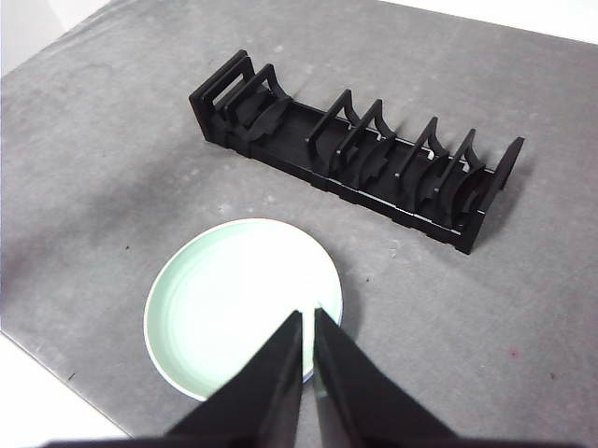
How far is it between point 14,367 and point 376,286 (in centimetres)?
40.2

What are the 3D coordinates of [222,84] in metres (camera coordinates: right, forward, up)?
(-0.116, 0.586, 0.192)

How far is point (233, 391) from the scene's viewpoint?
8.0cm

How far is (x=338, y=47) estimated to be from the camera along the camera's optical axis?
28.24 inches

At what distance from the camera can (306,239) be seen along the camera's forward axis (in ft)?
1.547

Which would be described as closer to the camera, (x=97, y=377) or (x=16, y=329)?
(x=97, y=377)

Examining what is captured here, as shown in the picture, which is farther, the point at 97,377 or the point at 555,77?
the point at 555,77

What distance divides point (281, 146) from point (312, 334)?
27.5cm

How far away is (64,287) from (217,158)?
0.252 metres

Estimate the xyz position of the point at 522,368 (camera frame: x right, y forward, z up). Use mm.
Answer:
(204, 400, -138)

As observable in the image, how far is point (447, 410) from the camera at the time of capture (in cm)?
38.7

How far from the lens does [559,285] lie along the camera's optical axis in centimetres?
44.2

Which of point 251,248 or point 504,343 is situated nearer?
point 504,343

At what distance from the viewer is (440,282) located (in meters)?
0.459

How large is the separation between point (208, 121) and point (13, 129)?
1.156ft

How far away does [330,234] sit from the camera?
0.508 m

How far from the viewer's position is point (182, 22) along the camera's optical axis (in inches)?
32.01
